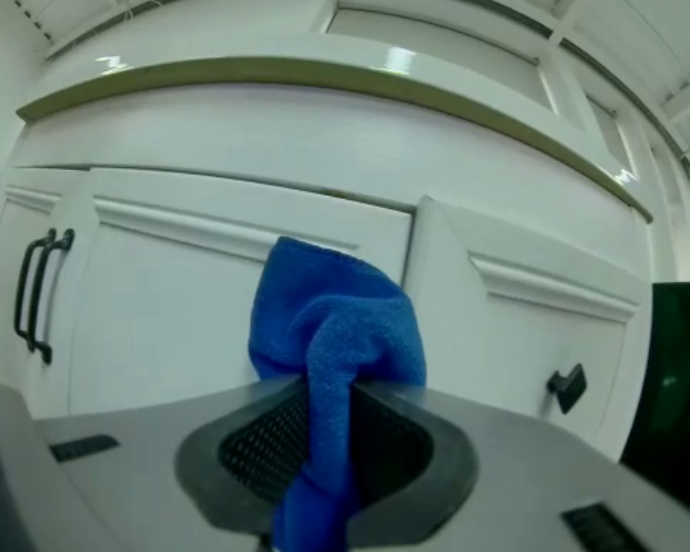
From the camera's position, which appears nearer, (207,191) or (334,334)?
(334,334)

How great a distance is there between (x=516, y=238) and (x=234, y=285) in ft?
0.602

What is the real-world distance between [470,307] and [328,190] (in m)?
0.113

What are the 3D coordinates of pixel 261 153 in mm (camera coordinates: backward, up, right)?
(-139, 84, -57)

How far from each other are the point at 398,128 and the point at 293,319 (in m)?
0.150

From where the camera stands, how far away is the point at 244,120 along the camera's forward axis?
0.465ft

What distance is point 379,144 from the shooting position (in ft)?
0.477

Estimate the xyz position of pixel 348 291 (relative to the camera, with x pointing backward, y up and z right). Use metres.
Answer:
(-0.116, -0.008, 0.002)

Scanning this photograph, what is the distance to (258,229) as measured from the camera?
5.23 inches

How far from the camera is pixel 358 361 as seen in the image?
97 millimetres

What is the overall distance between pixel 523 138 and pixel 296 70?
0.199m

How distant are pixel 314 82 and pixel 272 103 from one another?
3.8cm

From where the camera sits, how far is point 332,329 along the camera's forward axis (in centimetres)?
10.0

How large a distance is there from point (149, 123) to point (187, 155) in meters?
0.070

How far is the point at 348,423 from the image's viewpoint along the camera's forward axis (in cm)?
9.6

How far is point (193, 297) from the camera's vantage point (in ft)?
0.426

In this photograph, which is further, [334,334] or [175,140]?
[175,140]

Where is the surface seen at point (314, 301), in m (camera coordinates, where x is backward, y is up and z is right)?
(-0.114, -0.013, -0.015)

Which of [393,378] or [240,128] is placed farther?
[240,128]

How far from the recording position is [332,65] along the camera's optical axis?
0.131 metres

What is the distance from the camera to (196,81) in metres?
0.140
